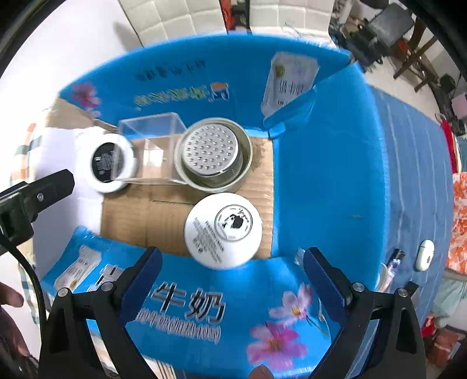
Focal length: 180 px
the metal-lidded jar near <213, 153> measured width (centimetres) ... 6.7
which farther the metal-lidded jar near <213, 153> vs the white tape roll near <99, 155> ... white tape roll
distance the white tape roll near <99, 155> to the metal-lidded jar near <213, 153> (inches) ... 5.8
